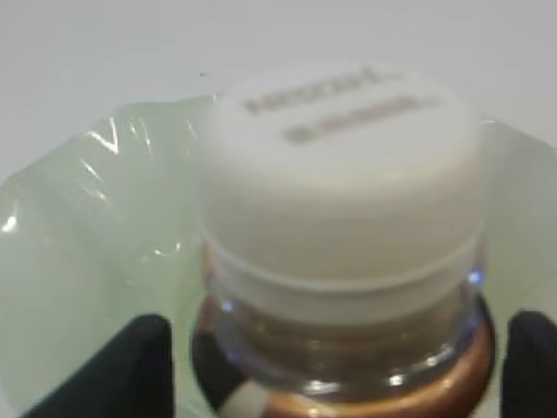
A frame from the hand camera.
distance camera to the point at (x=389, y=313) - 77 mm
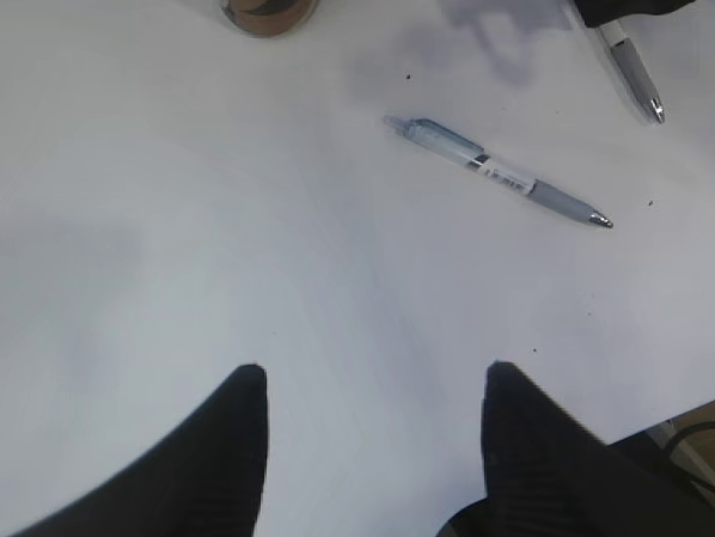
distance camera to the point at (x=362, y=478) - 349 mm
